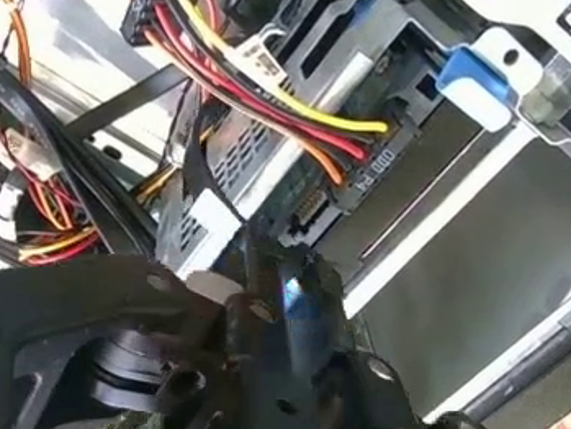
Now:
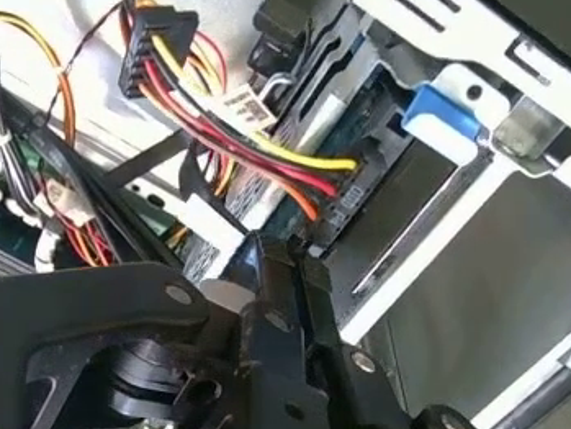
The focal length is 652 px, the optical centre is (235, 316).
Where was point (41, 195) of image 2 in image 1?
[0, 146]
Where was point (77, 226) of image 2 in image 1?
[41, 181]
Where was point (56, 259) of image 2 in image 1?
[17, 216]
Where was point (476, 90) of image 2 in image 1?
[513, 55]
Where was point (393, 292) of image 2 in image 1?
[401, 259]
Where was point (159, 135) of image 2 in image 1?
[121, 83]
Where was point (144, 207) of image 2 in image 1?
[100, 159]
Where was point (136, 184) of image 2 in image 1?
[94, 135]
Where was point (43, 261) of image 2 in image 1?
[3, 218]
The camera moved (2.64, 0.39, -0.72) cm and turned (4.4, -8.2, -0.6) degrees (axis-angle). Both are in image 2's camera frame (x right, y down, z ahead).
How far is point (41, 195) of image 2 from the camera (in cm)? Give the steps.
Match in image 1: (0, 146)
Lens distortion: small
With the camera's turn undone = (0, 146) rotated by (-4.4, 8.2, 0.6) degrees = (105, 202)
Parallax in x = 105 - 41 = 64 px
Pixels from centre = 105 - 235 = -130 px
Depth = (focal length * move right - pixels from centre * move ahead) / parallax = (652 * 2.64 - (-130) * (-0.72)) / 64 = (1721.28 - 93.6) / 64 = 1627.68 / 64 = 25.4 cm
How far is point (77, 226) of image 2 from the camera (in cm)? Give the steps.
Match in image 1: (41, 181)
Lens distortion: small
With the camera's turn undone = (41, 181) rotated by (-4.4, 8.2, 0.6) degrees = (142, 234)
Parallax in x = 142 - 77 = 65 px
Pixels from centre = 142 - 235 = -93 px
Depth = (focal length * move right - pixels from centre * move ahead) / parallax = (652 * 2.64 - (-93) * (-0.72)) / 65 = (1721.28 - 66.96) / 65 = 1654.32 / 65 = 25.5 cm
